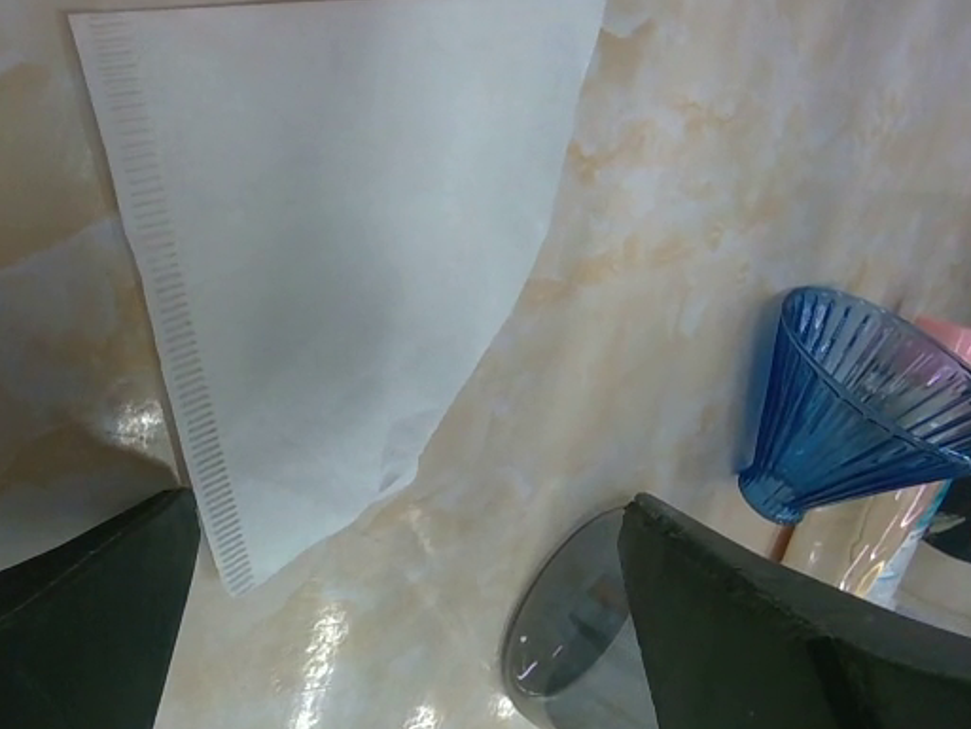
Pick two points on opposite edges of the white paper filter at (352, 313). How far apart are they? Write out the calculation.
Real span ≈ 11.1 cm
Opposite edges: (336, 3), (363, 509)
Span in the image = √((363 − 336)² + (509 − 3)²) = 507 px
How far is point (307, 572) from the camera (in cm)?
18.3
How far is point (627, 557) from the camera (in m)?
0.143
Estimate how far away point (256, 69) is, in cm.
12.8
